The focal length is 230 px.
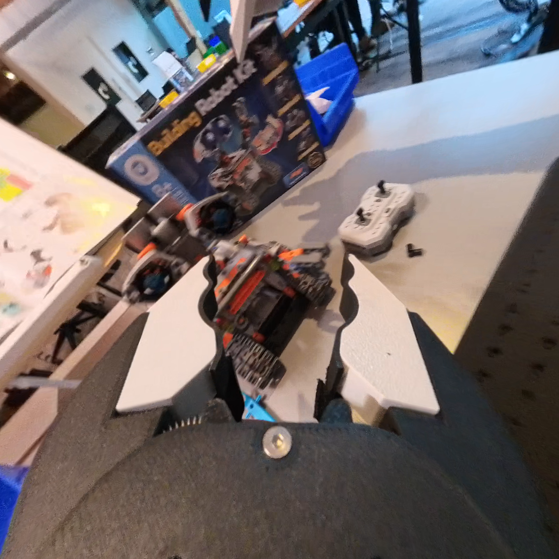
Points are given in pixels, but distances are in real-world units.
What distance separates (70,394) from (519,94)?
92.2cm

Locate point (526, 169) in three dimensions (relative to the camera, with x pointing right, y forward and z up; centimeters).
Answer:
(28.2, 26.8, 12.6)

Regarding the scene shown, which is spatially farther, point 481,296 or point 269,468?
point 481,296

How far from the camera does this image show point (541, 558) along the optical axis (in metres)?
0.039

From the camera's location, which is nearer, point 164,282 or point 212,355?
point 212,355

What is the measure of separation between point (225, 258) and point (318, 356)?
155mm

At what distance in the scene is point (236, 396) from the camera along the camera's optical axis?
0.272m

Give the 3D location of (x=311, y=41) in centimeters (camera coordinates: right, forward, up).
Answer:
(33.7, 250.4, 254.1)

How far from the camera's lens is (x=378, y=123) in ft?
1.526

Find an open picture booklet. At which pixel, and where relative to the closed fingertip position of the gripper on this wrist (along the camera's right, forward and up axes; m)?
[45,229], offset (-0.310, 0.159, 0.051)

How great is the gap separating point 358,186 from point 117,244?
0.385 m

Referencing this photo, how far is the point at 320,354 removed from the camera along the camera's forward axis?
0.270 metres

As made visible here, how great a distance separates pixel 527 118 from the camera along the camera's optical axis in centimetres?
30.3

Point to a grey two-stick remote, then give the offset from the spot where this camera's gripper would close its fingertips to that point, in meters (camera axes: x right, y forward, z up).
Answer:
[377,219], offset (0.121, 0.139, 0.058)

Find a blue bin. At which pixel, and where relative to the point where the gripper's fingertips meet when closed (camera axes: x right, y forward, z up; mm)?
(329, 90), offset (124, 426, 450)

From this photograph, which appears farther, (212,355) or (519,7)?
(519,7)

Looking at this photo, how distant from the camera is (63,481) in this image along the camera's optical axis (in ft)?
0.154

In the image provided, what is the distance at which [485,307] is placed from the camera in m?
0.203

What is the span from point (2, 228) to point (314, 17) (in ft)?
8.665

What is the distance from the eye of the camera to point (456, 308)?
228 millimetres

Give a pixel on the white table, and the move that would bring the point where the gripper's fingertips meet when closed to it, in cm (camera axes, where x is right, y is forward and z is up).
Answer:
[454, 136], offset (26.0, 19.7, 19.7)
